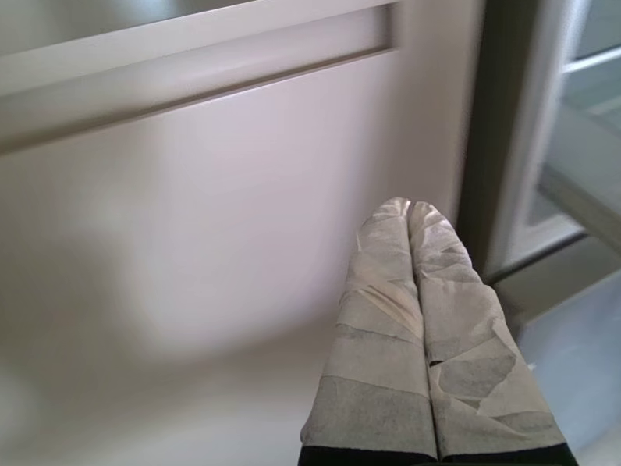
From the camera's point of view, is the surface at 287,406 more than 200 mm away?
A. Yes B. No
A

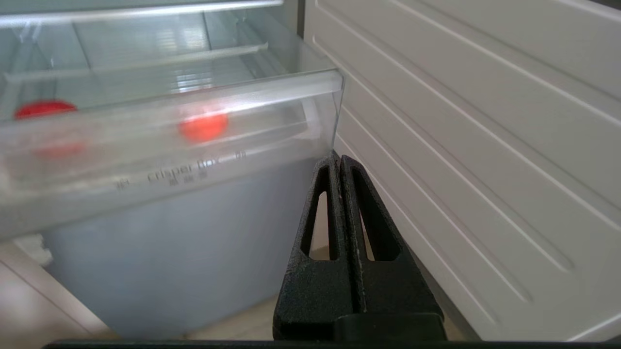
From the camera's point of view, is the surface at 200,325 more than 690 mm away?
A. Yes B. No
A

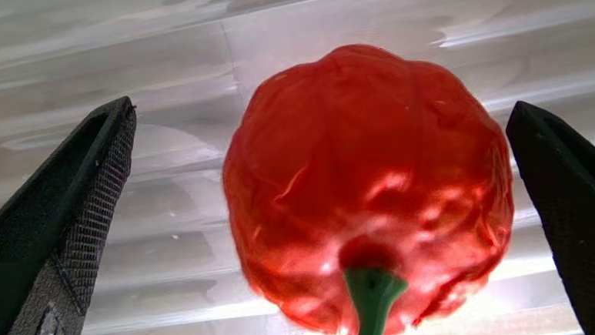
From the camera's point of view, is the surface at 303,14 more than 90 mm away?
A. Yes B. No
A

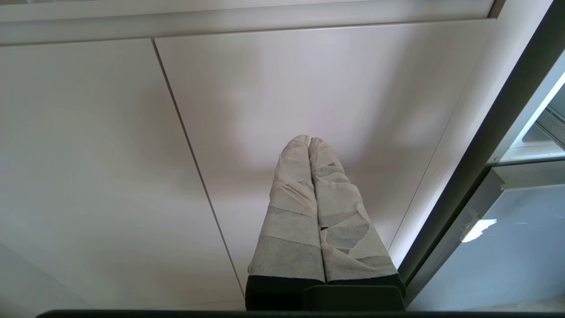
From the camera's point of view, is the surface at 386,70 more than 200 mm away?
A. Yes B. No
A

